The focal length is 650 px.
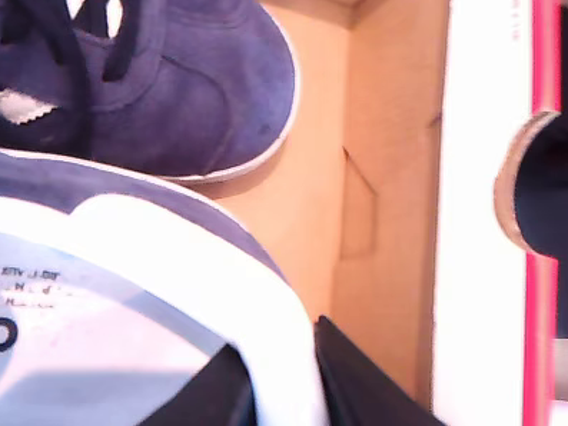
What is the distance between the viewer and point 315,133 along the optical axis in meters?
0.292

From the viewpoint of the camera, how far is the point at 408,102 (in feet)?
0.840

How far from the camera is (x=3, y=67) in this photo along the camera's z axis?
162mm

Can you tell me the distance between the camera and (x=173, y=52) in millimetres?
195

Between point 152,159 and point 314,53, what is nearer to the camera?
point 152,159

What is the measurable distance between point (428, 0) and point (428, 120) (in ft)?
0.167

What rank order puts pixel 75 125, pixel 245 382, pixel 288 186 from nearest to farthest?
pixel 245 382, pixel 75 125, pixel 288 186

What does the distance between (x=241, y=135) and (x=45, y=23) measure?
78 millimetres

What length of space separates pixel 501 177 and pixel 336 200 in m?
0.099

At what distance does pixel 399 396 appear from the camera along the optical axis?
0.097m

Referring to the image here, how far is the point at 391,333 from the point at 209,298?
15.0 centimetres

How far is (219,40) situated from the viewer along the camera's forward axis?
0.207 m

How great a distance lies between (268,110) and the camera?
0.739ft

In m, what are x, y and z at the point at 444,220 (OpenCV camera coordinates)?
(0.054, 0.003, 0.219)

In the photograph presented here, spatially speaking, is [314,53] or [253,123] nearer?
[253,123]

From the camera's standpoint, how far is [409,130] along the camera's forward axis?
252mm

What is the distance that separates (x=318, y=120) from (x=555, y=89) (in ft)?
0.384

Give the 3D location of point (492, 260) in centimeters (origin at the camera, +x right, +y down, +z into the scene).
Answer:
(6.3, 1.5, 19.9)

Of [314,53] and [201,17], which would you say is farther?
[314,53]

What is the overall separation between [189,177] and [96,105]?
50 millimetres

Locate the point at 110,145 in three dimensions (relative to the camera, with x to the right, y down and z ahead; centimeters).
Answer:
(-5.1, -2.0, 18.9)

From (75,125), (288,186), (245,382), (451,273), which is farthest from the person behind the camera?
(288,186)

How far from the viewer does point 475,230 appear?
0.681ft
